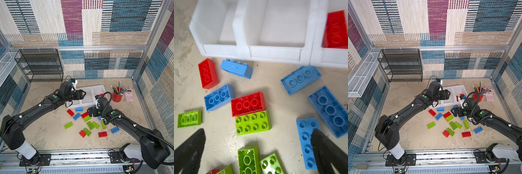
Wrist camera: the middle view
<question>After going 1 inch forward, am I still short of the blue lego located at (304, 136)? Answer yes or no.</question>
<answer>Yes</answer>
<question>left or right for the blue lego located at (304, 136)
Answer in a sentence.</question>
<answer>Compared with the jaws, the blue lego located at (304, 136) is off to the right.</answer>
